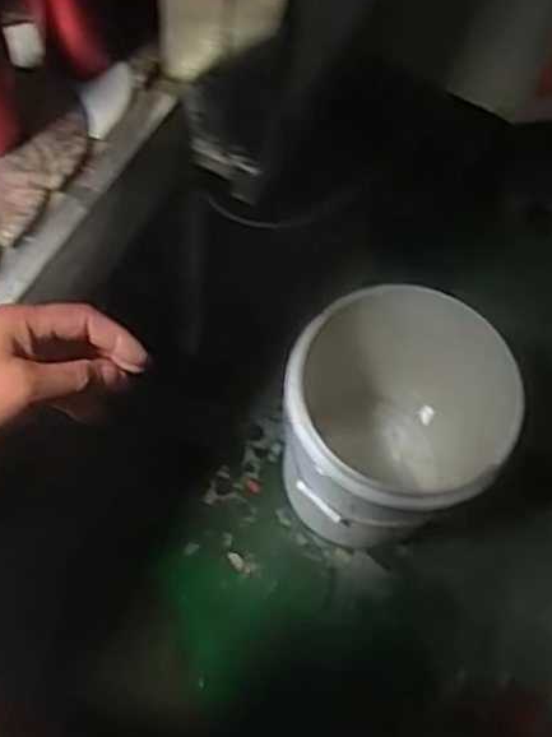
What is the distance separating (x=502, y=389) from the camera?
1.129 metres

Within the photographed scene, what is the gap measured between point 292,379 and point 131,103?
1.343 ft

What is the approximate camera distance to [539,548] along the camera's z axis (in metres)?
1.453

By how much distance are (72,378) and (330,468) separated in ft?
2.155

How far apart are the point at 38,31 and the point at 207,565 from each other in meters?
0.836

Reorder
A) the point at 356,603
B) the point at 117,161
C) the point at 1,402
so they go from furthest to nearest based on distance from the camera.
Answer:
the point at 356,603 > the point at 117,161 > the point at 1,402

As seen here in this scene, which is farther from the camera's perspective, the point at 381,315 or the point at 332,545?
the point at 332,545

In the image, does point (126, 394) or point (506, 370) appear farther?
point (126, 394)

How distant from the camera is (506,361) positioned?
3.706ft

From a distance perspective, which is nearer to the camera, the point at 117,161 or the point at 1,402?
the point at 1,402

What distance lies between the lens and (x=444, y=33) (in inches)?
39.74

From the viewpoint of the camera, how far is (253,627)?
1.337 metres

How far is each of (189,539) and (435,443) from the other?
42.5cm

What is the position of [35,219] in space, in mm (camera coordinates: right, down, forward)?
(-225, -138, 814)

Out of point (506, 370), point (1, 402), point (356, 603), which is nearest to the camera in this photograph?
point (1, 402)

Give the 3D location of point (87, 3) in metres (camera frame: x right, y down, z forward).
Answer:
(-0.187, -0.360, 0.868)

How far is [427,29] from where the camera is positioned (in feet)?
3.332

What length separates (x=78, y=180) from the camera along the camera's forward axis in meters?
0.840

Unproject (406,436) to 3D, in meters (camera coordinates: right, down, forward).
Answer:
(0.211, 0.112, 1.421)

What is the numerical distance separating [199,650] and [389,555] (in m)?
0.337

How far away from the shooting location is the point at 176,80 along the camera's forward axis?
2.815 feet

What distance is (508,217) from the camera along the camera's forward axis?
155.3 cm

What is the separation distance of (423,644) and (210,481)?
1.386 feet
